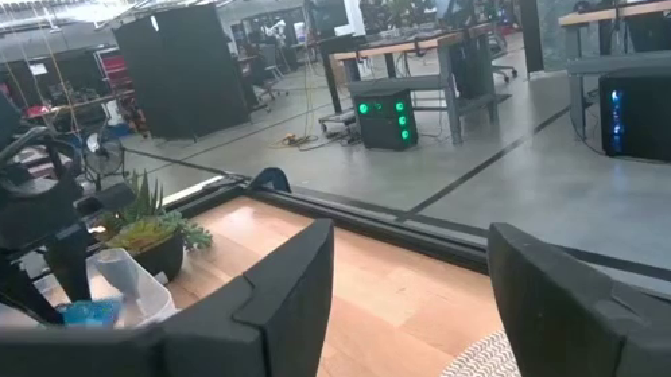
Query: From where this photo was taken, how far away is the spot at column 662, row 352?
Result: I'd say 5 cm.
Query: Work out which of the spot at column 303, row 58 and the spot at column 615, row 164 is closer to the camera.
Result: The nearer one is the spot at column 615, row 164.
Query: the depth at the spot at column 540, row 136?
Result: Roughly 333 cm.
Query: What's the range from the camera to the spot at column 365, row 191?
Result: 299 cm.
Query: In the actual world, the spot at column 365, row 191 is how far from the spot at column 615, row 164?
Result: ~163 cm
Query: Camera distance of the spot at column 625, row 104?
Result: Somewhere near 259 cm.
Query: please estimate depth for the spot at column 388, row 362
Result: 35 cm, roughly.
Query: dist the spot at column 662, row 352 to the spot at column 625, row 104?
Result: About 316 cm apart.
